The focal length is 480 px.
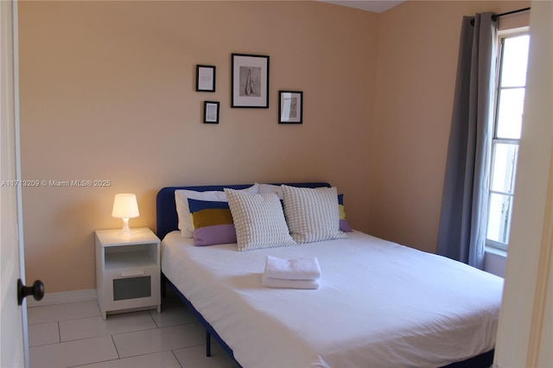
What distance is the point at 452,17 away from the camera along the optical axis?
385 centimetres

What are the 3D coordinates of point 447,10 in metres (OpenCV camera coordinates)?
(1.40, -1.42, 3.90)

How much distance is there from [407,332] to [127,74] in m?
2.85

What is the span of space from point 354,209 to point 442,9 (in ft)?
6.61

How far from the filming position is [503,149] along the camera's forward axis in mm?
3605

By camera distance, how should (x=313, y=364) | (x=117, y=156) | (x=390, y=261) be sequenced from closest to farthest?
(x=313, y=364), (x=390, y=261), (x=117, y=156)

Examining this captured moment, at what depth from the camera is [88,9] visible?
3.60m

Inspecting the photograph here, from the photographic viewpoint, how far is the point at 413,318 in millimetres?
2242

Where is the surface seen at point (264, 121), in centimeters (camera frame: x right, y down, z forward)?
(-11, -57, 431)

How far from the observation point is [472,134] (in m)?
3.56

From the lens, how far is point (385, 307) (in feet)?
7.73

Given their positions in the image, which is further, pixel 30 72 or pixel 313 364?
pixel 30 72

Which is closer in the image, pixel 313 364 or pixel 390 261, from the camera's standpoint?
pixel 313 364

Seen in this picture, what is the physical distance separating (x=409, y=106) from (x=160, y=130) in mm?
2219

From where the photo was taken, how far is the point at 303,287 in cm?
262

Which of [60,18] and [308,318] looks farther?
[60,18]

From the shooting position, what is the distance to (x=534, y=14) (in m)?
0.72

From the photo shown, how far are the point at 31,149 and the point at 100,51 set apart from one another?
2.96 feet

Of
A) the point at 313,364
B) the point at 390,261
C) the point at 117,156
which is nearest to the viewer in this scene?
the point at 313,364

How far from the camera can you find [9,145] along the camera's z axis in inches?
44.4

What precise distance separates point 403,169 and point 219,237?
1.91m

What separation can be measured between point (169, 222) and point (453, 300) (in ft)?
7.63

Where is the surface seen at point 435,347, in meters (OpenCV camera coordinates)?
(0.74, 0.76, 2.20)
